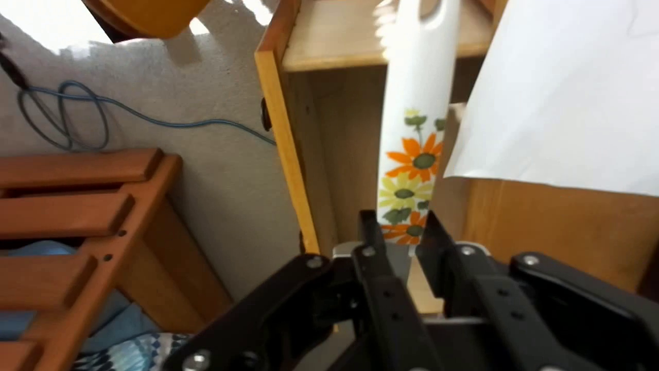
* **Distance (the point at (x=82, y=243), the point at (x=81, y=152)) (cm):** 36
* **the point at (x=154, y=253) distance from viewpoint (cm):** 112
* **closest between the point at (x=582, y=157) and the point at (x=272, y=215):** point at (x=582, y=157)
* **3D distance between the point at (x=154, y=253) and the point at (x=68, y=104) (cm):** 48
